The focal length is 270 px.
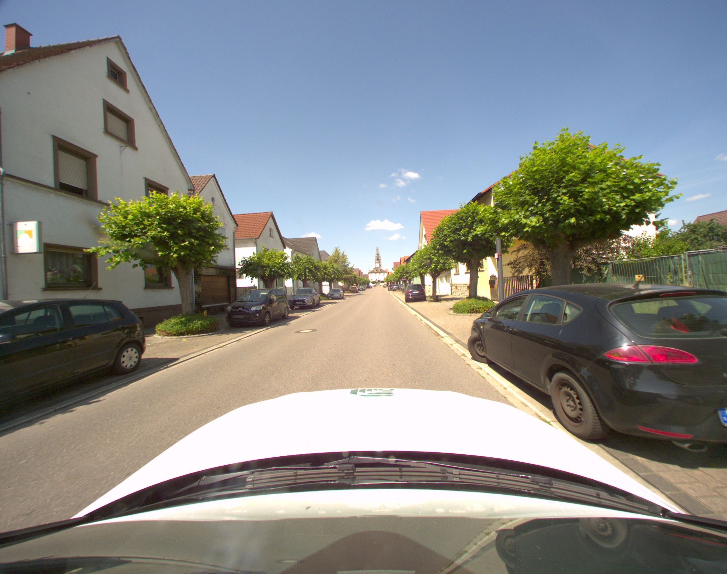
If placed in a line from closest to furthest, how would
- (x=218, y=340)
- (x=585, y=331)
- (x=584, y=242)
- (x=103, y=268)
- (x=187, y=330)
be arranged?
(x=585, y=331), (x=584, y=242), (x=218, y=340), (x=187, y=330), (x=103, y=268)

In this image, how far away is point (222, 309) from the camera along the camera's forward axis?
18305mm

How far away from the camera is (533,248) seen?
709 cm

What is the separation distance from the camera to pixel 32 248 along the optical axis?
7771mm

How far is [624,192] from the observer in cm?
529

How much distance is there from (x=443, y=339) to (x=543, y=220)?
384cm

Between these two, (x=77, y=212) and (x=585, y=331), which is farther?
(x=77, y=212)

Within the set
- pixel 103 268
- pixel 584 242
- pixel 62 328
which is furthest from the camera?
pixel 103 268

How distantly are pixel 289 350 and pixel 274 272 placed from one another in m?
10.9

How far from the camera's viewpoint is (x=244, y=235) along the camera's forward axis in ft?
78.1

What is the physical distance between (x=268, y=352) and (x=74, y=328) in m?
3.36

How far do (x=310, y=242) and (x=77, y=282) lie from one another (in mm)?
34250

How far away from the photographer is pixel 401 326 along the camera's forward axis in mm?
10007

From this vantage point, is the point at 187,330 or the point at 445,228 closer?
the point at 187,330

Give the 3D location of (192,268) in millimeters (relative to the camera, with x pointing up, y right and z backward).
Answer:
(631, -6742, -10428)

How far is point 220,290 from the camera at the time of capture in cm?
1814

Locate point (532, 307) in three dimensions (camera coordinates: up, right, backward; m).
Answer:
(-0.30, 2.24, -3.71)

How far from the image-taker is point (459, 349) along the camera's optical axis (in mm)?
6420

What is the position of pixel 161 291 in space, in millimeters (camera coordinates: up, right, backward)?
(-292, -9906, -12987)

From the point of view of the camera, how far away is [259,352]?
6.74m

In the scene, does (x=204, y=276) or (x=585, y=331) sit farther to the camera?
(x=204, y=276)

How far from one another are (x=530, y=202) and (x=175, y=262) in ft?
36.0

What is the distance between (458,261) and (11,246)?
15.9m
